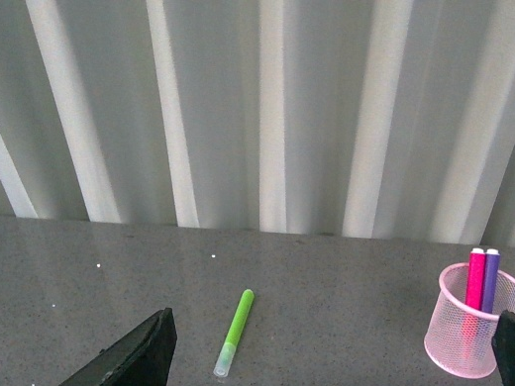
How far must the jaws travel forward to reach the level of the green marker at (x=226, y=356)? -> 23.9 centimetres.
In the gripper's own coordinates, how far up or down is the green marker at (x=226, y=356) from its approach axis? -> 25.8 centimetres down.
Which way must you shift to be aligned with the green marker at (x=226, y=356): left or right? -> Left.
